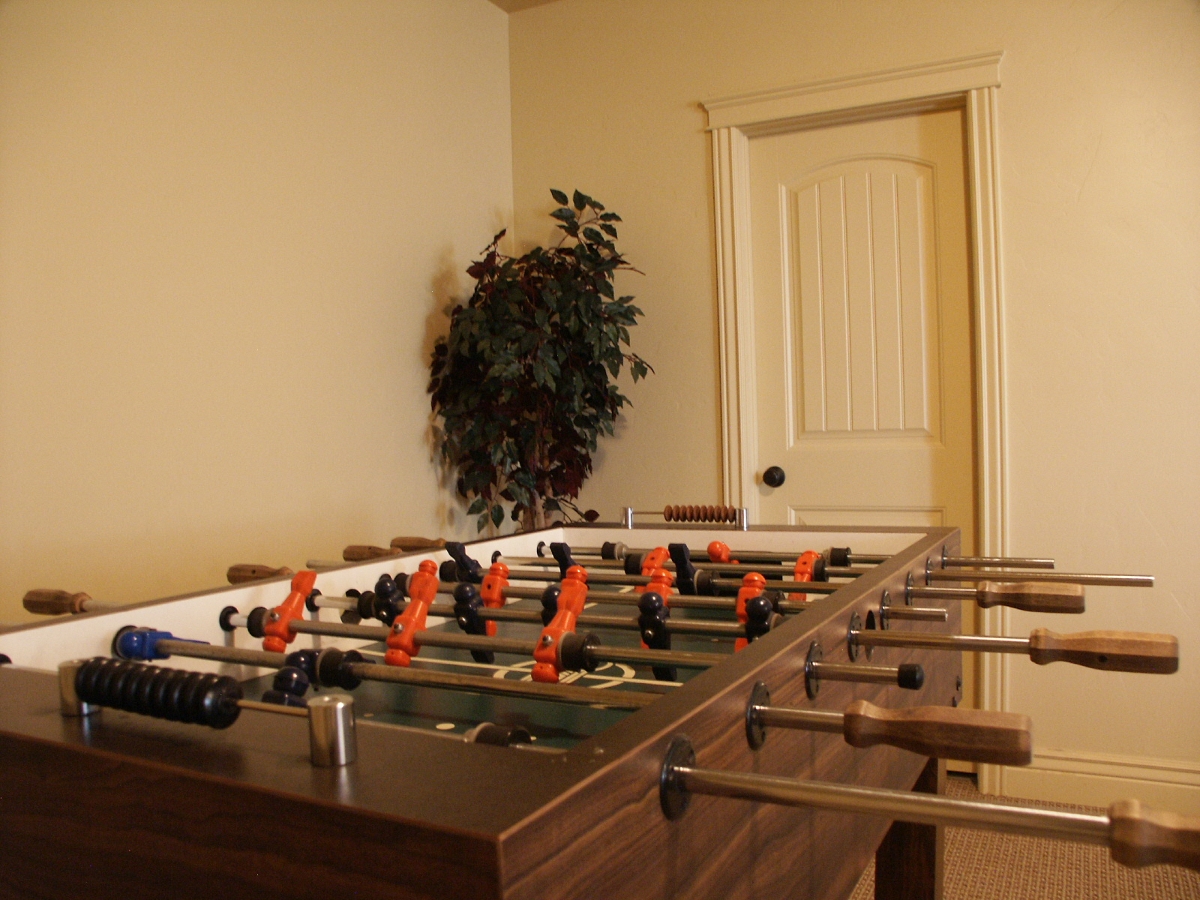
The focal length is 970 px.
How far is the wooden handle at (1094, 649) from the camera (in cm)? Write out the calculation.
Opposite edges: (1028, 644), (1178, 655)
Real size ≈ 14.1 cm
Size in pixels = √((1178 - 1028)² + (655 - 644)²) = 150 px
Distance from the camera = focal length · real size / size in pixels = 970 · 14.1 / 150 = 91.2 cm
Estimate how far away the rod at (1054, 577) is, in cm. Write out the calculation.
Opposite edges: (927, 574), (1154, 581)
Real size ≈ 31.7 cm
Size in pixels = √((1154 - 927)² + (581 - 574)²) = 227 px
Distance from the camera = focal length · real size / size in pixels = 970 · 31.7 / 227 = 135.5 cm
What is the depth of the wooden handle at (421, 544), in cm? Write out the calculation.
Opposite edges: (390, 543), (445, 543)
Real size ≈ 11.6 cm
Size in pixels = 445 - 390 = 55 px
Distance from the camera = focal length · real size / size in pixels = 970 · 11.6 / 55 = 204.6 cm
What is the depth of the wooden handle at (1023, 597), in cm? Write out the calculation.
Opposite edges: (976, 594), (1084, 599)
Real size ≈ 13.3 cm
Size in pixels = √((1084 - 976)² + (599 - 594)²) = 108 px
Distance from the camera = focal length · real size / size in pixels = 970 · 13.3 / 108 = 119.5 cm
